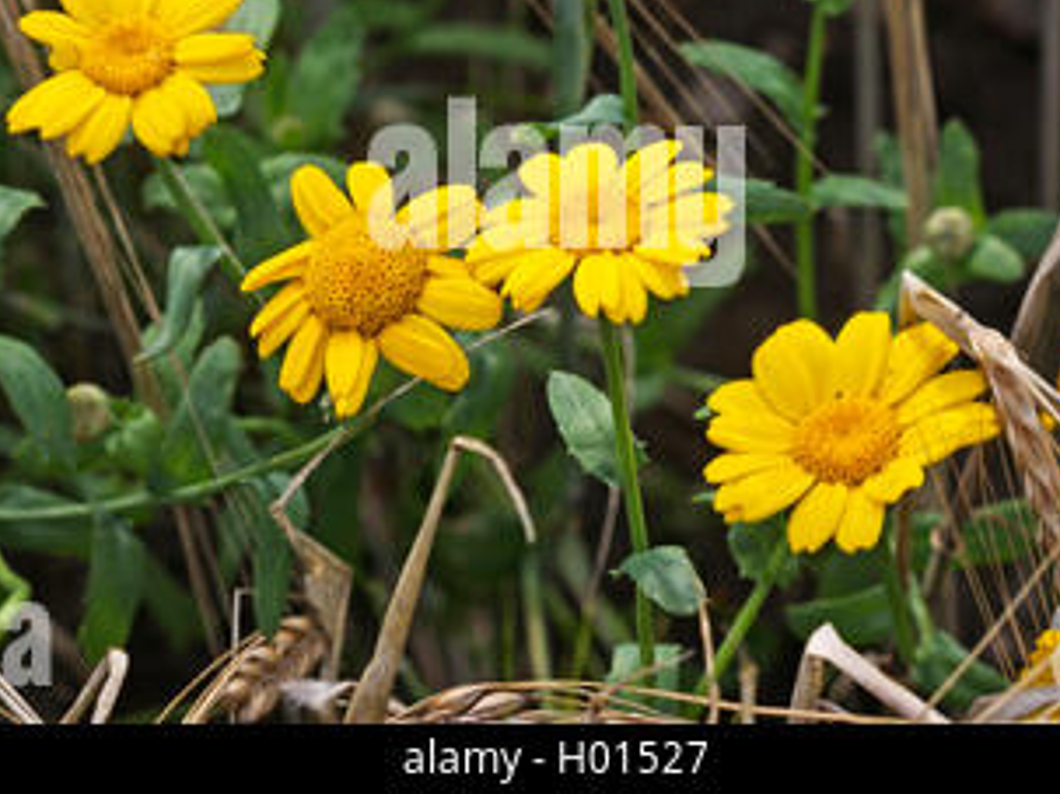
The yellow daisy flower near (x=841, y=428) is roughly 4.1 cm across.
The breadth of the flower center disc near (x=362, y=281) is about 1.6 cm.
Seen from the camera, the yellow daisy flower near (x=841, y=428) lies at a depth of 43.8 cm.
